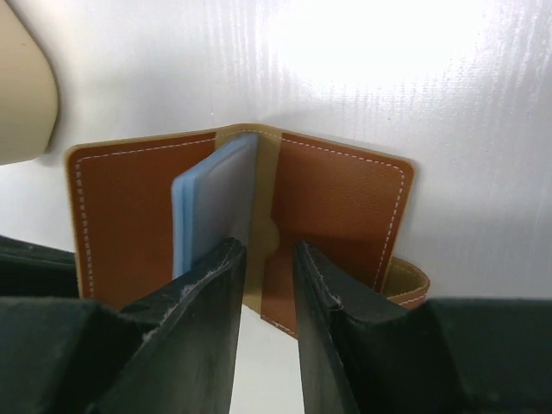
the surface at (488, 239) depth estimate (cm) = 12.4
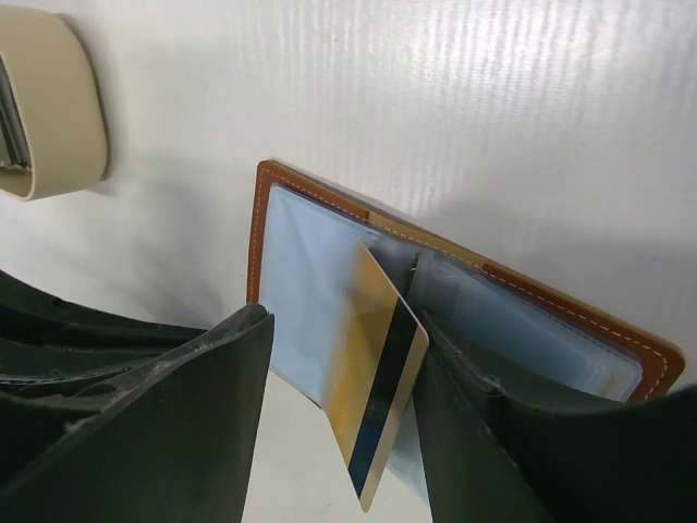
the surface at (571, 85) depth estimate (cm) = 11.0
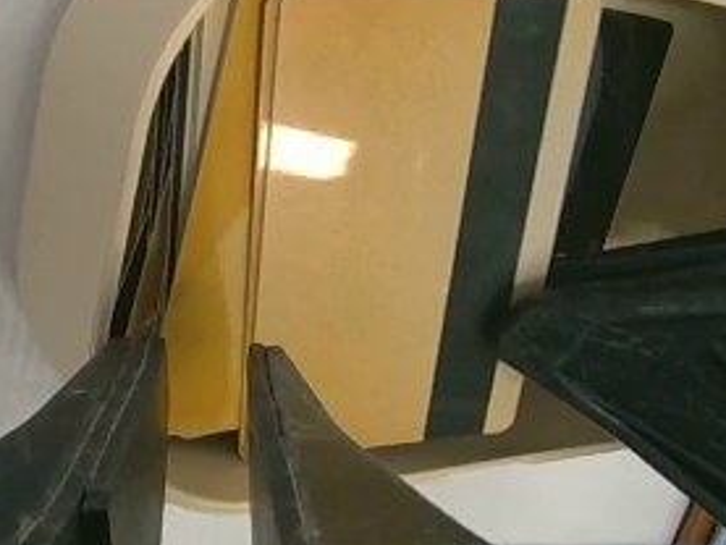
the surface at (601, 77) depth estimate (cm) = 24.9
